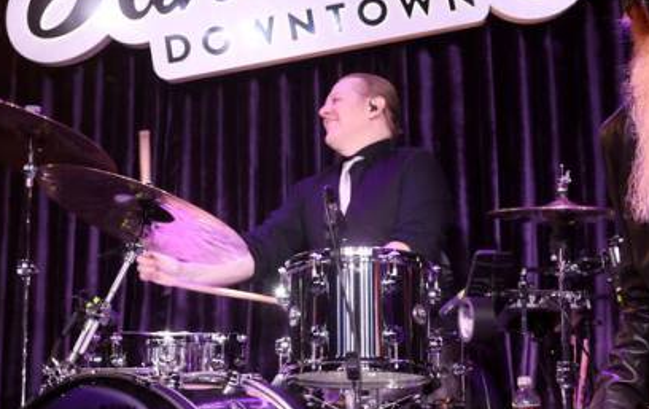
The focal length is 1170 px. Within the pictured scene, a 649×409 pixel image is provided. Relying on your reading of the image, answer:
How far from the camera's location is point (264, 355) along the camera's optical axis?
6.22 meters

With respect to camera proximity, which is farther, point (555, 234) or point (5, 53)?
point (5, 53)

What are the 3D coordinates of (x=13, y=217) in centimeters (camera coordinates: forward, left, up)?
(658, 176, -7)

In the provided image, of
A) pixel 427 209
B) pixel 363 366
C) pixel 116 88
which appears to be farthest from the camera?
pixel 116 88

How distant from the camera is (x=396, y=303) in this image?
4.48 meters

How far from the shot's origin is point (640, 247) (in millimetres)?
2656

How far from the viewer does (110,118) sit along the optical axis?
6.62 m

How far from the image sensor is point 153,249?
4.93 meters

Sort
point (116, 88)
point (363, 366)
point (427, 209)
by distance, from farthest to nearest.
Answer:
point (116, 88) → point (427, 209) → point (363, 366)

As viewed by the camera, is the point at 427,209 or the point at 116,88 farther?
the point at 116,88

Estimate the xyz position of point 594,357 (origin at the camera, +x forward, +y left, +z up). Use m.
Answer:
(5.84, -1.32, -0.75)

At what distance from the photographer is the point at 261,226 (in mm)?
5893

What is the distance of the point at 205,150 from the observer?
654 centimetres

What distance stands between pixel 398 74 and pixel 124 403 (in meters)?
2.71

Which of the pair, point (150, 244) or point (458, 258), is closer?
point (150, 244)

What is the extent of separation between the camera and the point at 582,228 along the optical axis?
6123 mm

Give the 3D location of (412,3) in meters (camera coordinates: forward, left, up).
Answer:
(6.33, -0.48, 1.08)

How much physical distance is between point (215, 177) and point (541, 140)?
1.78 meters

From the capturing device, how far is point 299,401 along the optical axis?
4.78 m

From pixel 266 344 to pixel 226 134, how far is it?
3.95 feet

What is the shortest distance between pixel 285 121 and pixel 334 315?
87.1 inches

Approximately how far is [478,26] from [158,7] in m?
1.78

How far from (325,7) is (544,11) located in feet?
3.85
